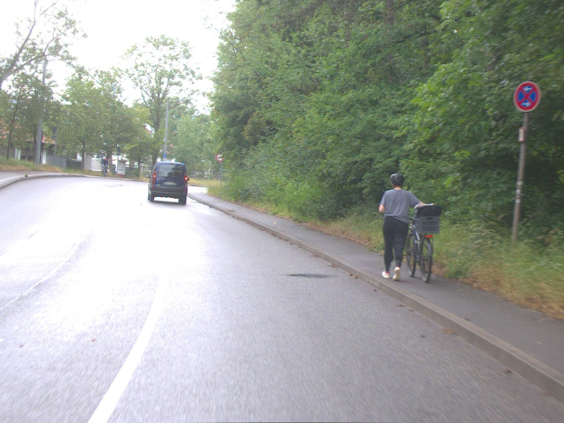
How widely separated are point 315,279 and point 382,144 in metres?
9.09

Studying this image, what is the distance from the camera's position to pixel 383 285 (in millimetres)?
17978

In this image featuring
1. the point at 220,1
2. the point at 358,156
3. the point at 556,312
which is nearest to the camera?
the point at 556,312

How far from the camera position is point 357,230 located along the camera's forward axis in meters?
29.9

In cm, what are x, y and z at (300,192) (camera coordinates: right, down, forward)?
(64, -67, 4246)

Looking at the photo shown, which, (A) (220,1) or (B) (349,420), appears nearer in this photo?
(B) (349,420)

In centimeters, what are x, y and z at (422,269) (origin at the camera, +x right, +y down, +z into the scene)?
(216, 88, 1854)

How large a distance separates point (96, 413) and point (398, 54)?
83.4 ft

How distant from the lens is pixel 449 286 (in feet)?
55.3

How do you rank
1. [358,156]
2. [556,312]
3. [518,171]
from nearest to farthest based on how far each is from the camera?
[556,312] → [518,171] → [358,156]

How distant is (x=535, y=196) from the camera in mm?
18222

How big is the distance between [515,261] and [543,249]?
697 millimetres

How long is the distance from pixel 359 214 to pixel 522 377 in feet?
73.5

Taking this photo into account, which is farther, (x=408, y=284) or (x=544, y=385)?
(x=408, y=284)

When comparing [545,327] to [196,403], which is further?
[545,327]

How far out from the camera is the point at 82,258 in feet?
70.6

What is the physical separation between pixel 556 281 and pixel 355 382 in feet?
17.6

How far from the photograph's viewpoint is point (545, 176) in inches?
740

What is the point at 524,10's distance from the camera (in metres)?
16.7

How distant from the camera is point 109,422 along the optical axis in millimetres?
7822

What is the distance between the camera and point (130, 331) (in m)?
12.5

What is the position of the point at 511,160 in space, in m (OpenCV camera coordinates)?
(3.62, -0.80, 19.03)

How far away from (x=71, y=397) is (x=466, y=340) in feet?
15.5
